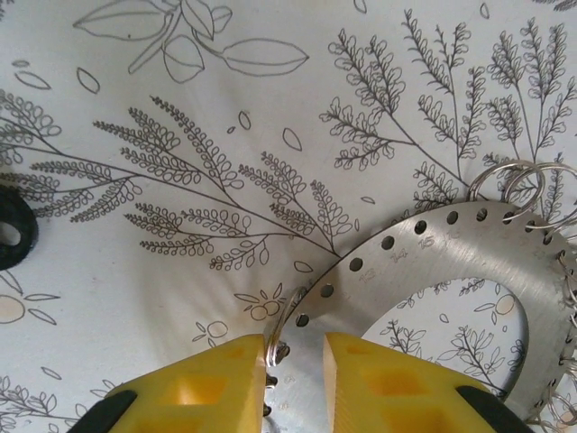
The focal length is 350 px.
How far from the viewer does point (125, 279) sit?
3.54 inches

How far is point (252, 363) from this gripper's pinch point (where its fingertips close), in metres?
0.022

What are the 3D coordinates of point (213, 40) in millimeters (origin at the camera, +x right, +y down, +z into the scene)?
(-18, -40, 79)

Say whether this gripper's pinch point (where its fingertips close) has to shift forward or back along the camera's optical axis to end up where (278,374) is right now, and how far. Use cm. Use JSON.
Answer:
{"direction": "forward", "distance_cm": 2.0}

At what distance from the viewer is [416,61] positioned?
9.5 centimetres

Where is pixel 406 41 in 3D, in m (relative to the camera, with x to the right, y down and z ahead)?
(0.030, -0.046, 0.092)

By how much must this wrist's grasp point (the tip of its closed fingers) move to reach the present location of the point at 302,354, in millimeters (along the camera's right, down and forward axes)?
(2, 9, 20)

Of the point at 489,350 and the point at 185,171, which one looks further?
the point at 489,350

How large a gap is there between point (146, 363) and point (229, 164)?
0.061 meters

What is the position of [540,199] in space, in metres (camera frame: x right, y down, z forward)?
(0.088, -0.006, 0.123)

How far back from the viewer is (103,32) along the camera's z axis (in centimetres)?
7.3

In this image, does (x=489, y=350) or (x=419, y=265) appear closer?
(x=419, y=265)

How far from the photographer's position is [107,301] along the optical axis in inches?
3.56

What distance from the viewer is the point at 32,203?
0.258 ft

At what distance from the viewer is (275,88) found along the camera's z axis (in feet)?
0.283

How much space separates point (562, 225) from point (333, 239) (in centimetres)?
9.2

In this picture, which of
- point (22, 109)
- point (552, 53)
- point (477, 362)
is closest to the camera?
point (22, 109)

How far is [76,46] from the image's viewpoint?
7.3 cm

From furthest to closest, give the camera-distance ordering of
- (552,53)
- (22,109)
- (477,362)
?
(477,362) > (552,53) > (22,109)

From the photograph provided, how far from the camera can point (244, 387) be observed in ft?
0.212

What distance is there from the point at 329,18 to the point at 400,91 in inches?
1.07

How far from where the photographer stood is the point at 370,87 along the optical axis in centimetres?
9.3

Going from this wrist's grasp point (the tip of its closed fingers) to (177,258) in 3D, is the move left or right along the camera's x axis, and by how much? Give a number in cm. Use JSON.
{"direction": "left", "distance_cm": 3.1}

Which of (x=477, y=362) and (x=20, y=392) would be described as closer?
(x=20, y=392)

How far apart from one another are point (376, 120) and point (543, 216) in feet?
0.256

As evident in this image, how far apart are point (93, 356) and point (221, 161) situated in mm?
63

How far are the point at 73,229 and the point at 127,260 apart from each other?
0.047ft
